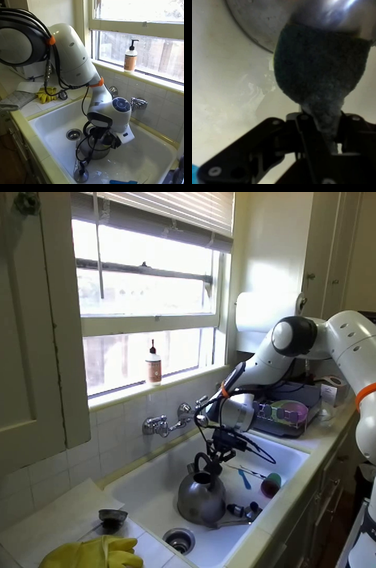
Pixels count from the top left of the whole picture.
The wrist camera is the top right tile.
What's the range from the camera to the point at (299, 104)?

Roughly 14 cm

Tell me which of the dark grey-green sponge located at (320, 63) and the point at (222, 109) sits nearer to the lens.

The dark grey-green sponge located at (320, 63)

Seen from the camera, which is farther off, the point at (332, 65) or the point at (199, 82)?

The point at (199, 82)

